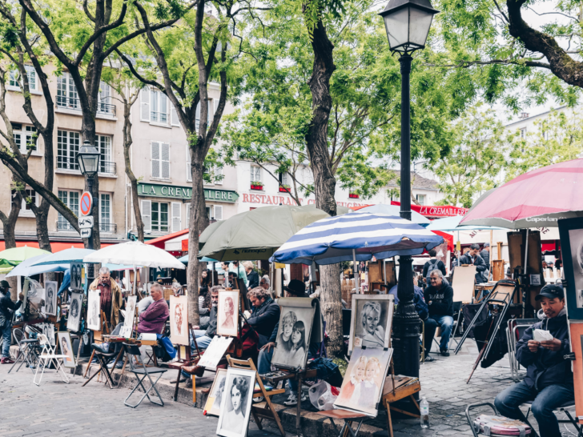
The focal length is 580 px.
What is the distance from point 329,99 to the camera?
27.6 ft

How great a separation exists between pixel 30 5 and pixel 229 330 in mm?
9509

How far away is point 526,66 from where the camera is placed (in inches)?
395

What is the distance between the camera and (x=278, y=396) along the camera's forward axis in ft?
25.1

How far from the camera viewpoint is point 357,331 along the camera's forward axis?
240 inches

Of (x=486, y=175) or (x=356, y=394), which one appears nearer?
(x=356, y=394)

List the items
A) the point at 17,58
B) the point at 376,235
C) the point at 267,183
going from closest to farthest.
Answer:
the point at 376,235 < the point at 17,58 < the point at 267,183

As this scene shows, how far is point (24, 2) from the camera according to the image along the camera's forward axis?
43.2 feet

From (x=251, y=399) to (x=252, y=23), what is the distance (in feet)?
35.1

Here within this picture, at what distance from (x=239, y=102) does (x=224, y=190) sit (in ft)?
56.0

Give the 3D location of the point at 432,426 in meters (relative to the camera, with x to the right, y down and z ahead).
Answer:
(1.44, 2.12, 5.88)

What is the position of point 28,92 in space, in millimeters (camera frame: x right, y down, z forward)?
(-7696, -3690, 17100)

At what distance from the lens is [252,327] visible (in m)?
8.05

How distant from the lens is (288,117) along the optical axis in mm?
19248

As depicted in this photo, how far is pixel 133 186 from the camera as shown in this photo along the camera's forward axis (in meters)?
22.5

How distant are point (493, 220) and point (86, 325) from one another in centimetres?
780

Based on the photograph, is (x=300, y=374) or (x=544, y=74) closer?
(x=300, y=374)

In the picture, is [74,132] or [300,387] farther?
[74,132]

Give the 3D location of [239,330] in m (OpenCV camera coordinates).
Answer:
(-0.69, 1.50, 7.82)

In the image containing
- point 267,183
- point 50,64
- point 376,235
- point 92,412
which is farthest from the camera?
point 267,183

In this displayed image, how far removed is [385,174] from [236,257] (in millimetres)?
16386

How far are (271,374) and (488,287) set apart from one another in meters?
6.29

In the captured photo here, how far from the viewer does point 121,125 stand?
104 feet
